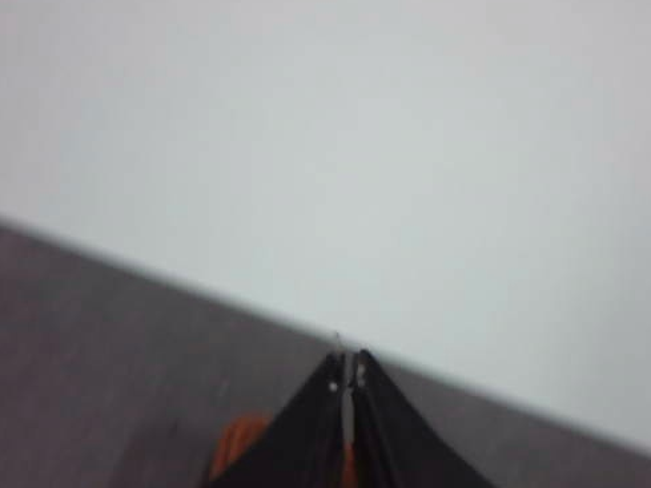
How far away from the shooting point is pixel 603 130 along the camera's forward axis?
2.378ft

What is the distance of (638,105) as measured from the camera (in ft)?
2.35

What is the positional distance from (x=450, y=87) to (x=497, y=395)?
0.42 metres

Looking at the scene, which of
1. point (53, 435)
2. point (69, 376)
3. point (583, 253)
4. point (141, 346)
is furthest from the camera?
point (583, 253)

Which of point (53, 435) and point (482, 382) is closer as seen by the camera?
point (53, 435)

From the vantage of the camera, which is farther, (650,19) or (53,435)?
(650,19)

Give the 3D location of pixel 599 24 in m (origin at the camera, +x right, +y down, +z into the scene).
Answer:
(0.319, -0.256, 0.686)

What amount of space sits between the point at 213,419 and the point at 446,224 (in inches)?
14.70

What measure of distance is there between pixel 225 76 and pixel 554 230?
0.45 meters

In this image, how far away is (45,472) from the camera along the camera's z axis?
433 millimetres

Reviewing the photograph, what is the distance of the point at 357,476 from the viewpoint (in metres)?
0.12

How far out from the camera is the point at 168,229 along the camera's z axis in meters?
0.76

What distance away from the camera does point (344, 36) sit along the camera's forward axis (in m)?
0.69

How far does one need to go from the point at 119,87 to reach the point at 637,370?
76.5cm

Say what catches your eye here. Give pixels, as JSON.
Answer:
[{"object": "orange fruit", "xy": [237, 446]}]

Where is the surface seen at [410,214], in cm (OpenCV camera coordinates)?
(10.8, -3.7, 75.8)

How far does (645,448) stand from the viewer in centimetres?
86.3

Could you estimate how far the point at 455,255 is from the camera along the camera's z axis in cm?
77.3
